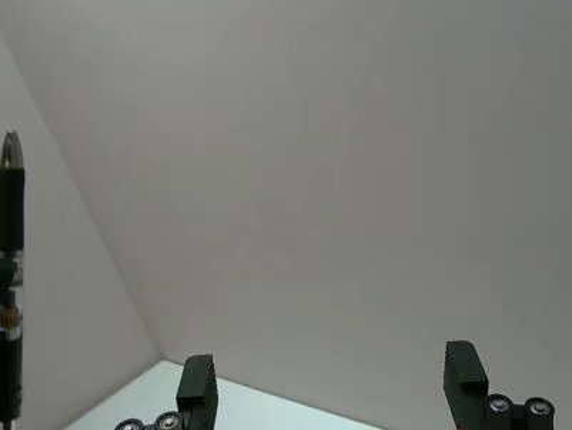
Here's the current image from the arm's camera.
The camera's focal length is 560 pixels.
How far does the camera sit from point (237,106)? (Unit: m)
0.498
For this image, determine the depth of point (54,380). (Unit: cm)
82.3
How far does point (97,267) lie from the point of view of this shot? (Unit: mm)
848
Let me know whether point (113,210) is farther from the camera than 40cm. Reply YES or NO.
YES
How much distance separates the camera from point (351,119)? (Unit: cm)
40.7
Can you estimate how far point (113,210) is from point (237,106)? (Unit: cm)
36.5
